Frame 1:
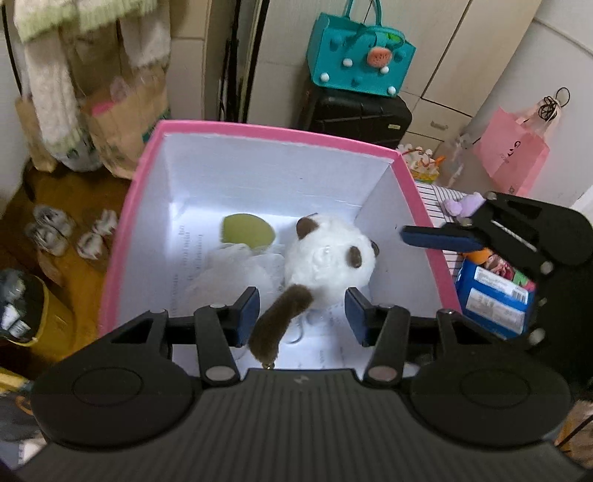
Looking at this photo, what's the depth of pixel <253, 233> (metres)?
0.229 metres
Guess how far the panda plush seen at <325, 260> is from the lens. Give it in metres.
0.196 metres
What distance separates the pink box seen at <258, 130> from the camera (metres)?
0.198 metres
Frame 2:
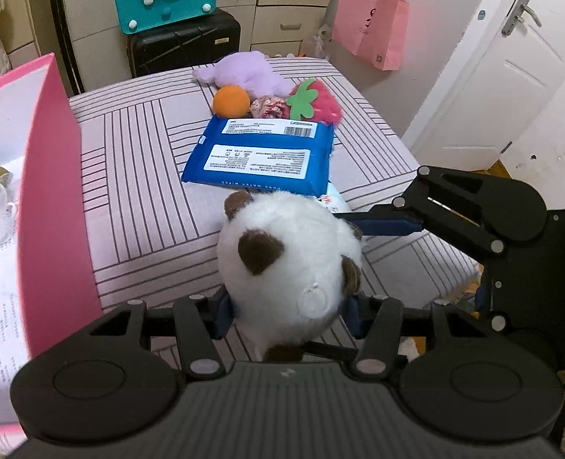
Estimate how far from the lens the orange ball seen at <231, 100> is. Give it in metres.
0.264 metres
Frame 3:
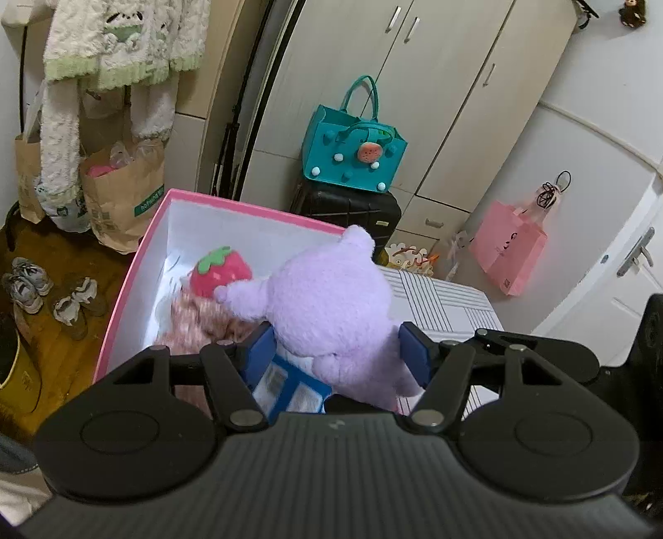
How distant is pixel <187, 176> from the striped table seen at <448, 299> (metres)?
1.079 metres
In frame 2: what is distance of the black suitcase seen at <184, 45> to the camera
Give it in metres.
0.666 metres
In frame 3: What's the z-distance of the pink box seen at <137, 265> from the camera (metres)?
0.208 metres
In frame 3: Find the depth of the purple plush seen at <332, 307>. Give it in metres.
0.148 metres
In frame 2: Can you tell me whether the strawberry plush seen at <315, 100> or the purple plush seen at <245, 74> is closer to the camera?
the strawberry plush
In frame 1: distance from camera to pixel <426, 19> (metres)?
0.675 metres
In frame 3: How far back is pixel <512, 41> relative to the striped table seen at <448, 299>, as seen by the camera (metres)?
0.290 metres
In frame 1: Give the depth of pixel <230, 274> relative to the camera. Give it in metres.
0.195 metres
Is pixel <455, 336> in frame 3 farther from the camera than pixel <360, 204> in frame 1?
yes
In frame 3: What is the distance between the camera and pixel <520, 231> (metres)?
0.995 metres
